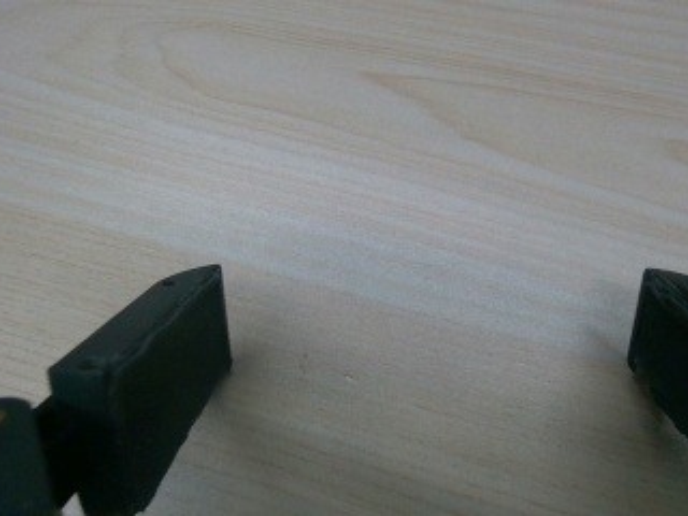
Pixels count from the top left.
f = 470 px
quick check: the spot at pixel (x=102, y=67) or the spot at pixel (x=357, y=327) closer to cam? the spot at pixel (x=357, y=327)
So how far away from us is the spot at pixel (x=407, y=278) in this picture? I'd say 11.3 centimeters.
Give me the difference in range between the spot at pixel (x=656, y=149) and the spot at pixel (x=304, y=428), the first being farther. Looks like 2.4 centimeters.
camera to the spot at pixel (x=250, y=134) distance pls The depth is 13.7 centimeters.
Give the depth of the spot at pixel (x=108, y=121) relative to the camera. Its depth is about 14.4 centimeters.
